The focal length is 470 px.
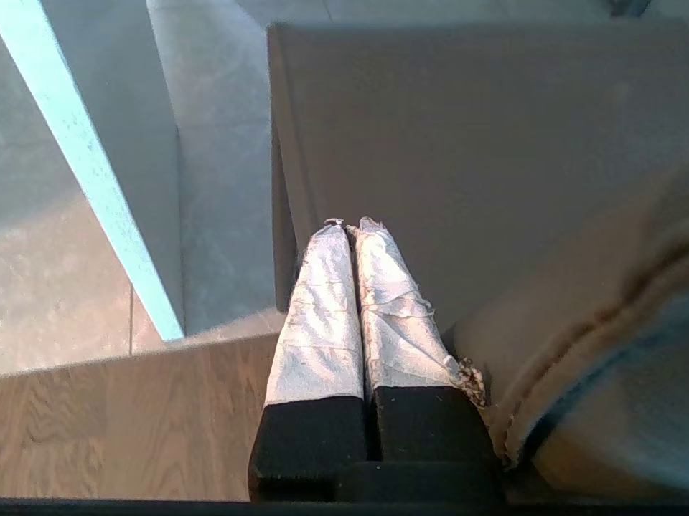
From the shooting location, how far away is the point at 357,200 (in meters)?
0.32

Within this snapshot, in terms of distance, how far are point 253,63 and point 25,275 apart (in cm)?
88.4

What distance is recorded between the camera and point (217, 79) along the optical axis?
134.2 cm

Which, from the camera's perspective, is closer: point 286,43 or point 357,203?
point 357,203

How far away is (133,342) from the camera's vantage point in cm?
86.0

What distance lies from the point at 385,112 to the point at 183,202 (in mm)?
811

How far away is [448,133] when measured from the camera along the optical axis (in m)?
0.36

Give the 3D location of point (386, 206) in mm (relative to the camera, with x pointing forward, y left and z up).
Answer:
(318, -28, 35)

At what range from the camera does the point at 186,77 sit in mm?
1333

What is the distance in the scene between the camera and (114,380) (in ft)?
2.67

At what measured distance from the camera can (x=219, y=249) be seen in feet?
3.30

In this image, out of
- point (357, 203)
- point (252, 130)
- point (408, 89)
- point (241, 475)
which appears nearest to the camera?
point (357, 203)

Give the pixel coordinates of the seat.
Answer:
(493, 129)

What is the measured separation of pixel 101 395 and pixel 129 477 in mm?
155

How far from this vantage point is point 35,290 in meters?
0.90

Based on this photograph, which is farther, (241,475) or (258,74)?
(258,74)

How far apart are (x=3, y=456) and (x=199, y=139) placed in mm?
818

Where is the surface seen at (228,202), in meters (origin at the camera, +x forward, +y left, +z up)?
(1.080, 0.273, 0.132)
